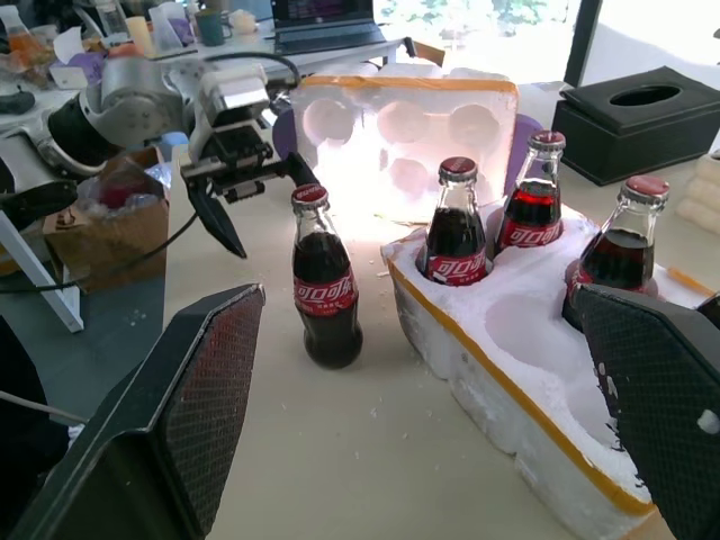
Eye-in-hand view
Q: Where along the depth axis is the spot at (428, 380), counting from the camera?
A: 40.0 cm
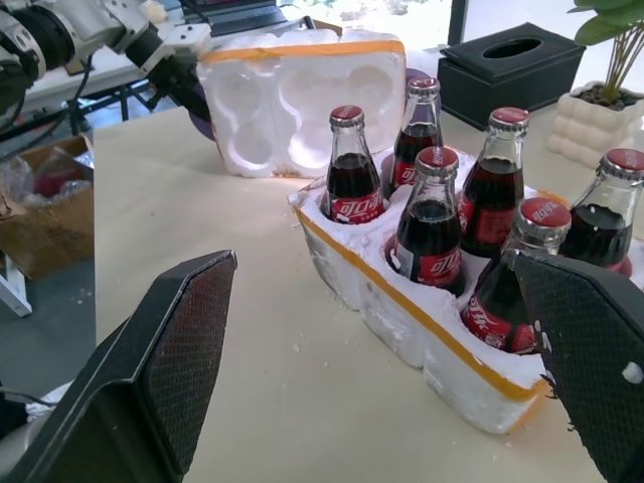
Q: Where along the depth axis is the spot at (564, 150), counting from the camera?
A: 55.9 cm
